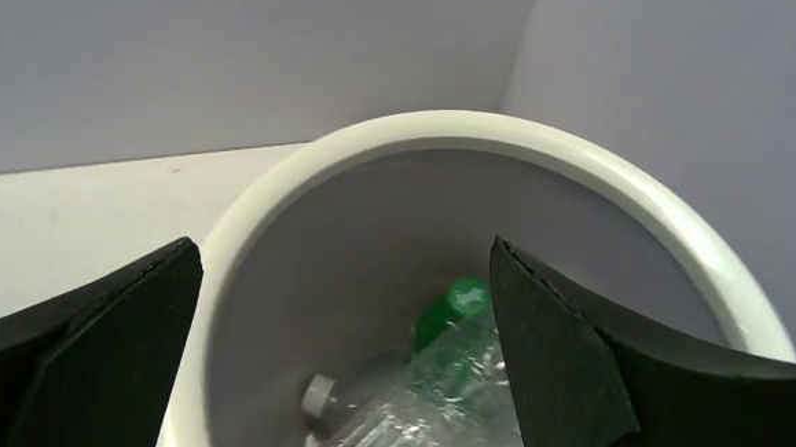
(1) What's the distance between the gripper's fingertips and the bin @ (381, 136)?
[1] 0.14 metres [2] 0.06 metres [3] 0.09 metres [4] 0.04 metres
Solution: 1
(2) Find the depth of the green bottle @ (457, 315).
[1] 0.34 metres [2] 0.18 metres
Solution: 1
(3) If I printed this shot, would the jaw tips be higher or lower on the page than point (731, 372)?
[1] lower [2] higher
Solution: 2
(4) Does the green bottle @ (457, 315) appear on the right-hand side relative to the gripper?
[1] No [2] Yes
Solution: 2
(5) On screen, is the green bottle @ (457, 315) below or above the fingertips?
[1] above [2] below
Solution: 2
